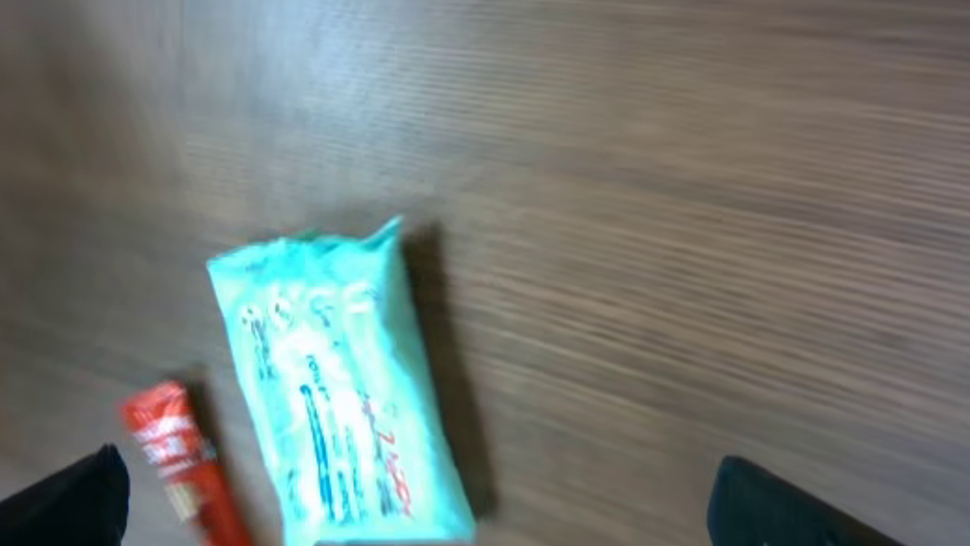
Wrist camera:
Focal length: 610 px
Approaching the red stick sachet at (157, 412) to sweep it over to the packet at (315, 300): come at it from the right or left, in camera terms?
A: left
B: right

A

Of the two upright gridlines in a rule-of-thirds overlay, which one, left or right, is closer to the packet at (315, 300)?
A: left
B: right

A

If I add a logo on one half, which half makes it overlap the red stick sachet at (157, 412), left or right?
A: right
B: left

B

